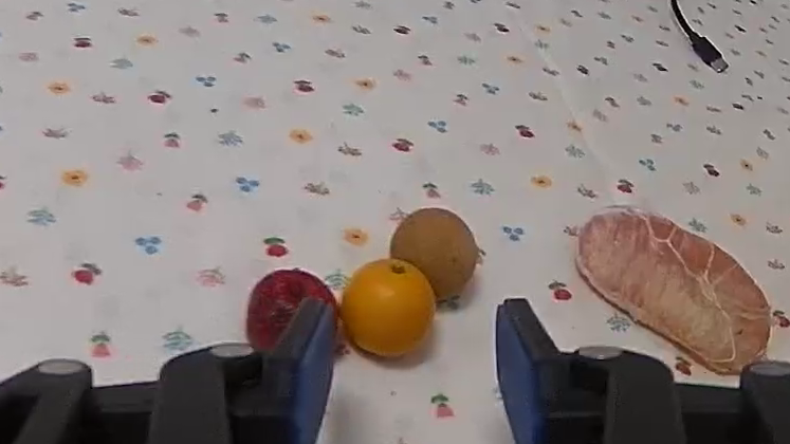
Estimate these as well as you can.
### Width of the small orange located at 388,295 please. Give it in mm.
roughly 24 millimetres

### Depth reading at the small orange located at 388,295, in mm?
Looks like 195 millimetres.

